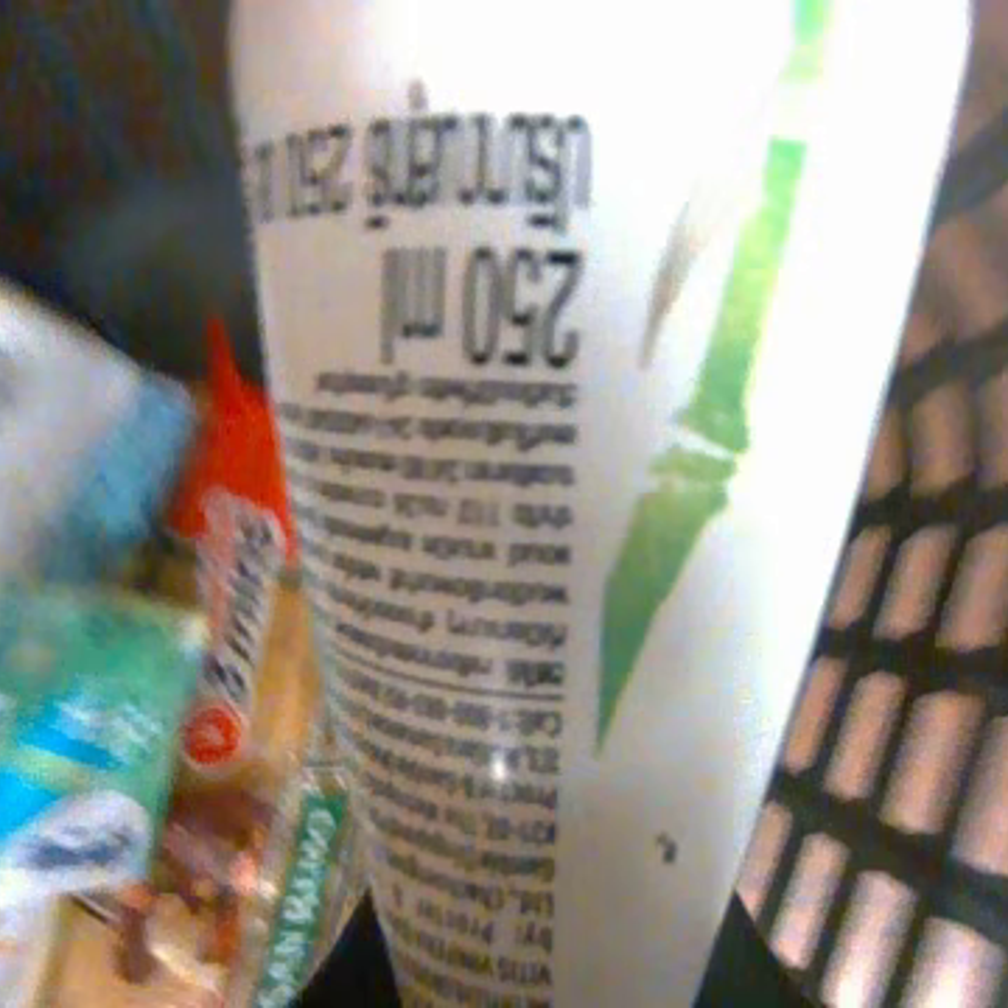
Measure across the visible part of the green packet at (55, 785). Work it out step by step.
Actual size: about 7.7 cm
Edge pixels: (29, 899), (101, 590)
Apparent size = sqrt((101 - 29)^2 + (899 - 590)^2) = 317 px
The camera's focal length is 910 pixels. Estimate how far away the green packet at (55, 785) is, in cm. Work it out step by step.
Depth = focal length * actual size / apparent size = 910 * 7.7 / 317 = 22.1 cm
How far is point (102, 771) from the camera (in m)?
0.230
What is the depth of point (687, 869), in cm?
6.6
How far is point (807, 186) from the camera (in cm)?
6.1
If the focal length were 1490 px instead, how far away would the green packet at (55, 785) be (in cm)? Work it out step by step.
Depth = focal length * actual size / apparent size = 1490 * 7.7 / 317 = 36.2 cm
